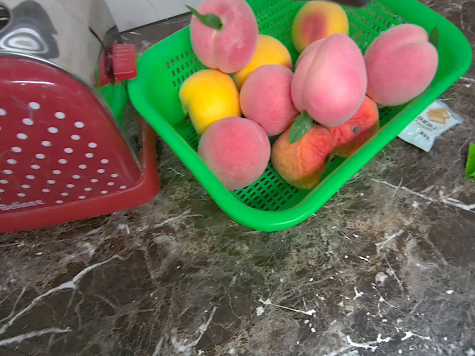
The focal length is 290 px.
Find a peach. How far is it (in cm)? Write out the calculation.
Position in the image: (401, 56)
Edge pixels: (380, 34), (416, 96)
Size in the image = √((416 - 380)² + (96 - 34)²) = 72 px
Actual size ≈ 7.4 cm
Distance from the camera = focal length × actual size / size in the image = 290 × 7.4 / 72 = 29.8 cm
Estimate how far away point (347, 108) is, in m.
0.288
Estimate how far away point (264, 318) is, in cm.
31.6
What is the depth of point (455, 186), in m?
0.386
